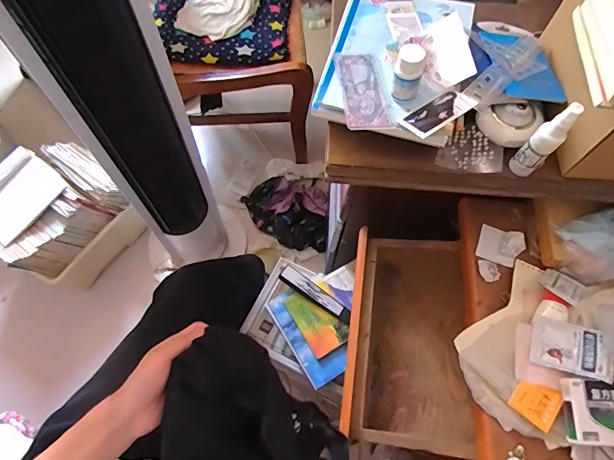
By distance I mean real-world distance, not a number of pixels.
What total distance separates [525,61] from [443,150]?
16.4 centimetres

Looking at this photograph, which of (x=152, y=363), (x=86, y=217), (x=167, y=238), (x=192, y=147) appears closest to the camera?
(x=152, y=363)

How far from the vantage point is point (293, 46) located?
1.10 metres

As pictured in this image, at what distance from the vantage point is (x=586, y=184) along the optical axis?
0.54 metres

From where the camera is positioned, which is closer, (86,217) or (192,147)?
(192,147)

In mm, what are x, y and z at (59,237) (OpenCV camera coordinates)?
(-623, 19, 1009)

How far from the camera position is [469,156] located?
21.01 inches

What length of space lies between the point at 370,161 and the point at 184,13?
0.92 metres

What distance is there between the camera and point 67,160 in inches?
43.09

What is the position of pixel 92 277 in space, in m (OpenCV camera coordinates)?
(-0.655, 0.146, 1.224)

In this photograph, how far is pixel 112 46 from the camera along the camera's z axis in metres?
0.62

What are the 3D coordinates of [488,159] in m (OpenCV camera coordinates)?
(0.239, -0.093, 0.524)

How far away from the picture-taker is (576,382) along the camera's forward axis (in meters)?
0.51

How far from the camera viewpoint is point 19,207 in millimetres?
1027

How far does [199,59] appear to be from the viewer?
1071mm

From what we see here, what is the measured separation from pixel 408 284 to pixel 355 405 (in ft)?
0.87

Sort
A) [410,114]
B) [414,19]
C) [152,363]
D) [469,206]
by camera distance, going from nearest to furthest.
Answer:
1. [152,363]
2. [410,114]
3. [414,19]
4. [469,206]

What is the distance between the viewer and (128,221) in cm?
119.0

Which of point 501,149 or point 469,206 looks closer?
point 501,149

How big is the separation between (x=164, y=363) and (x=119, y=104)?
0.49 meters

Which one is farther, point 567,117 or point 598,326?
point 598,326

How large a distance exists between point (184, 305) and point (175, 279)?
4.8 centimetres

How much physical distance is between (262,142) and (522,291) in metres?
1.26
